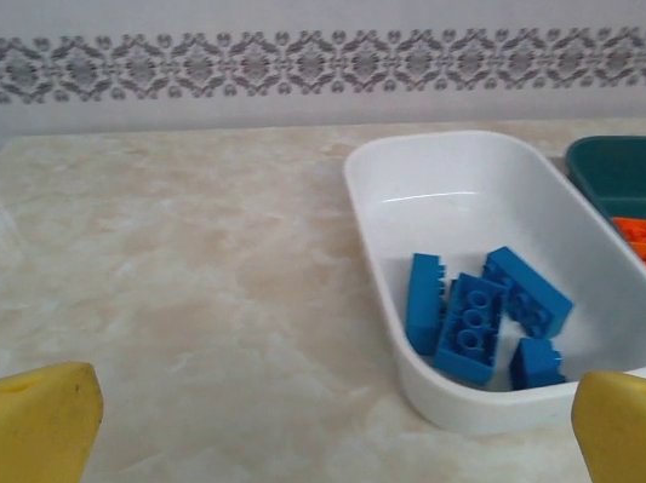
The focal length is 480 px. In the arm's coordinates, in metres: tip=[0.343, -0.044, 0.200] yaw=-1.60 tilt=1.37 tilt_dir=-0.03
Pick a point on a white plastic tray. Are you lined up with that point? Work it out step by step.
White plastic tray: at (453, 195)
Going straight down, the gripper lands: below the image
Error right in the image ≈ 0.110 m
Error up in the image ≈ 0.302 m
Image right, in the arm's axes = (cos(yaw), sin(yaw)) = (cos(-1.60), sin(-1.60)) = (-0.029, -1.000)
Image up, in the arm's axes = (-sin(yaw), cos(yaw)) = (1.000, -0.029)
Move = error right * image right + error up * image up = 0.110 * (-0.029, -1.000) + 0.302 * (1.000, -0.029) = (0.299, -0.119) m
Target = tip + move = (0.343, -0.044) + (0.299, -0.119) = (0.642, -0.163) m
Distance to move = sqrt(0.299^2 + (-0.119)^2) = 0.322 m
Lined up (within 0.02 m)? 0.322 >= 0.02, so no
